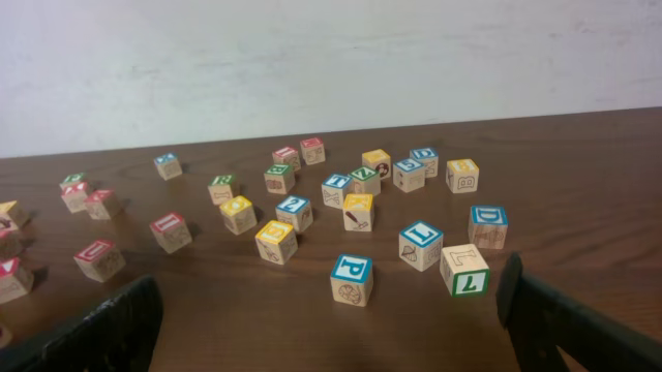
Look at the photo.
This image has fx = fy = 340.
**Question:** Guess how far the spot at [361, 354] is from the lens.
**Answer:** About 25.4 cm.

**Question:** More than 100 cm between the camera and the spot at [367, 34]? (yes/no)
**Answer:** No.

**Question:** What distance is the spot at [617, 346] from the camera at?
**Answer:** About 6.0 cm.

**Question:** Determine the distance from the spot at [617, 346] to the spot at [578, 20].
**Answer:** About 61.9 cm.

